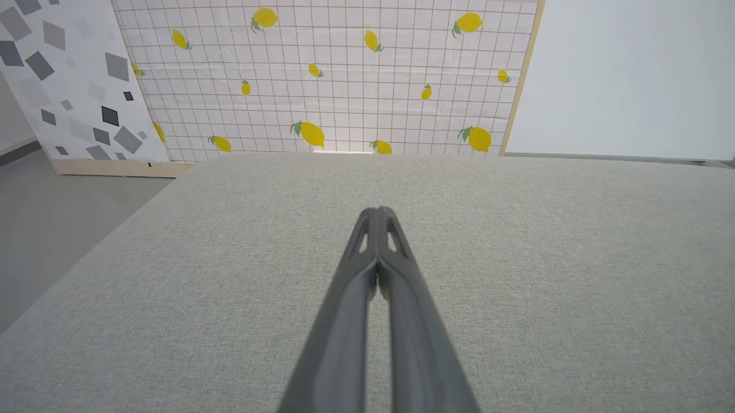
**What's the distance from my viewpoint to point <638, 311>, in millimetres? A rough figure will do. Number only.**
221

**What depth would a depth sensor at the camera report for point <175, 70>, in millimetres? A rough figure will do. Number only.**
856

**Give me the depth of point <140, 288>. Measure in millimetres. A rough figure will do. Number only.**
248

**Depth check: which is nearer the camera, point <571, 230> or point <465, 67>?**
point <571, 230>

**distance from camera to point <69, 164>, in millimetres? A rough figure will do. Number only.**
1056

**Next, the distance between point <638, 311> and point <477, 63>. Measure in millimetres. A rough figure will do. Number only.**
790

